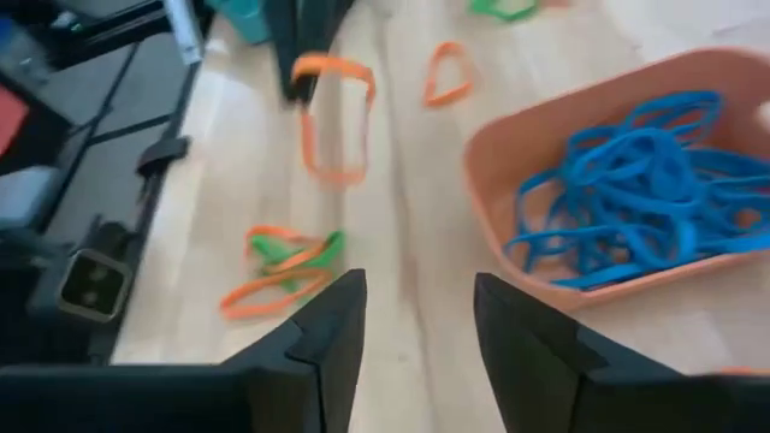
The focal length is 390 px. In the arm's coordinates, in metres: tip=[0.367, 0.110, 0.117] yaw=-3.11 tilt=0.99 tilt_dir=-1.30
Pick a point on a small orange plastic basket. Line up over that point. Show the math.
Small orange plastic basket: pixel (517, 146)
Where the gripper would land: (486, 374)
Offset right in the picture ≈ 0.040 m
Offset up in the picture ≈ 0.117 m
Picture right, in the arm's axes = (cos(yaw), sin(yaw)) = (cos(-3.11), sin(-3.11)) = (-1.000, -0.032)
Picture up, in the arm's axes = (-sin(yaw), cos(yaw)) = (0.032, -1.000)
Move = offset right * picture right + offset up * picture up = 0.040 * (-1.000, -0.032) + 0.117 * (0.032, -1.000) = (-0.036, -0.118) m
New position = tip + move = (0.367, 0.110) + (-0.036, -0.118) = (0.331, -0.008) m
Length of the move = sqrt((-0.036)^2 + (-0.118)^2) = 0.123 m
Lined up to begin with (within 0.02 m)? 0.123 >= 0.02, so no
